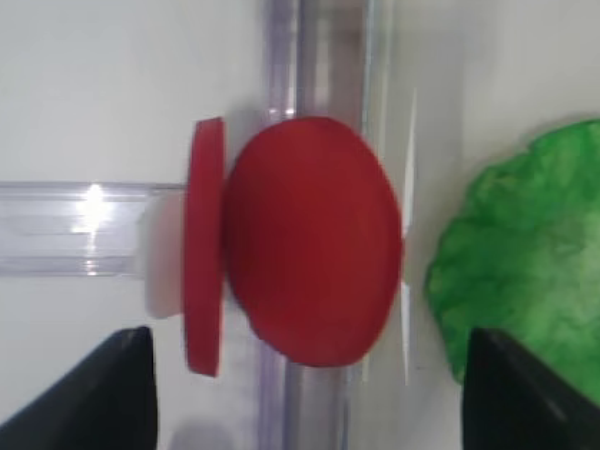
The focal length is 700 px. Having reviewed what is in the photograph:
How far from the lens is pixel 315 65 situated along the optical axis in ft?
0.84

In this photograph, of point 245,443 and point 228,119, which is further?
point 245,443

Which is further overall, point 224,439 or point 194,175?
point 224,439

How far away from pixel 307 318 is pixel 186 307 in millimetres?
41

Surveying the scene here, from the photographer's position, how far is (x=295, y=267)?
0.693 feet

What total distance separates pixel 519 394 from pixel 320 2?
19.1 centimetres

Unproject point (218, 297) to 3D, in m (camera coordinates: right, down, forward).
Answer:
(-0.022, 0.020, 0.191)

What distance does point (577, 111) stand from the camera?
10.44 inches

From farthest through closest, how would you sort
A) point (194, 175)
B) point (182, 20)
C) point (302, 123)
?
point (182, 20), point (302, 123), point (194, 175)

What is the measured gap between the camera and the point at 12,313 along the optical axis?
0.865 feet

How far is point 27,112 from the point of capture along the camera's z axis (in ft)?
0.82

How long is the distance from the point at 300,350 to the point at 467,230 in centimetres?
7.7

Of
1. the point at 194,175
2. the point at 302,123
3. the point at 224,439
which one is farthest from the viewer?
the point at 224,439

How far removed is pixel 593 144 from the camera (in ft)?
0.81

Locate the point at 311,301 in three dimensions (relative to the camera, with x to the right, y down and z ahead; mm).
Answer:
(3, 23, 210)

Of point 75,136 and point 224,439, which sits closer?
point 75,136

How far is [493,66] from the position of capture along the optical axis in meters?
0.26

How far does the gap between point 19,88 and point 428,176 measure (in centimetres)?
15.3

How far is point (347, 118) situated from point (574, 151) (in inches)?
3.22

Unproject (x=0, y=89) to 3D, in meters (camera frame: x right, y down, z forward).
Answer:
(-0.106, -0.048, 0.249)

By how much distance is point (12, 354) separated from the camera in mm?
267

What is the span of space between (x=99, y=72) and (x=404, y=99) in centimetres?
11.2

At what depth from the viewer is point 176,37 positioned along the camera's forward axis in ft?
0.82
